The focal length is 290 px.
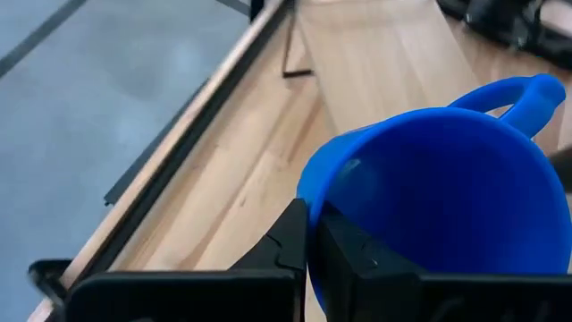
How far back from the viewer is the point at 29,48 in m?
1.517

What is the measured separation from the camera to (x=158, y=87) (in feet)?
4.952

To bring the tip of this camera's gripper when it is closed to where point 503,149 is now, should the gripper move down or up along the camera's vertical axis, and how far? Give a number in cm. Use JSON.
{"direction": "up", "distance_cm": 2.4}

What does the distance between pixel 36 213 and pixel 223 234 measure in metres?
1.319

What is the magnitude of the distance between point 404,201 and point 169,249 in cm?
32.7

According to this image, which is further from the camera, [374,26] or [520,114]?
[374,26]

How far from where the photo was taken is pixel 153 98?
1.484 m

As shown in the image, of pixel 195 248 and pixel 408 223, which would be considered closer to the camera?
pixel 408 223

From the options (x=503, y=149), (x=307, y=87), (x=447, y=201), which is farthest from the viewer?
(x=307, y=87)

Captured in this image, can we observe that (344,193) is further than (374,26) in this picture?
No

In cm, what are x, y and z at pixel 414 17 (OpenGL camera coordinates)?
(16.1, 18.6, -36.5)

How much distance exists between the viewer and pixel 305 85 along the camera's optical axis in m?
0.495

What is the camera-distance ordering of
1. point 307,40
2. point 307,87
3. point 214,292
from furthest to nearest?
point 307,87 → point 307,40 → point 214,292

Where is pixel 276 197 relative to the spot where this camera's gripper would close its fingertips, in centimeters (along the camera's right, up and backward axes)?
(-2.7, -3.0, -31.2)

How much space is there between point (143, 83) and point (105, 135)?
332mm

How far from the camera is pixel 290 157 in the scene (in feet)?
1.462

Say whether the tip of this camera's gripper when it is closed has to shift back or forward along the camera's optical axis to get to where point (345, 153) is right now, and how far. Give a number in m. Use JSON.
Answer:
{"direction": "back", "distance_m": 0.022}

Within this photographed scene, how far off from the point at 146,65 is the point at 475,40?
5.008 ft

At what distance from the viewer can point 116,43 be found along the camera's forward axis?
62.20 inches

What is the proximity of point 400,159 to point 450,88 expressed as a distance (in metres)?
0.246

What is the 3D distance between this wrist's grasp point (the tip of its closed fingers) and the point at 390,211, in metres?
0.061

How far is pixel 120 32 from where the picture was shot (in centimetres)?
160.7

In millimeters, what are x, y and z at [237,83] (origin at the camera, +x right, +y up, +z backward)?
(-84, 132, -479)

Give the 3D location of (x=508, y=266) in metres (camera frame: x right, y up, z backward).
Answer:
(0.086, -0.040, -0.111)

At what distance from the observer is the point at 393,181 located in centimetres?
14.9

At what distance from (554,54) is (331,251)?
72.7cm

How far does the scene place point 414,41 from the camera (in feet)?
1.161
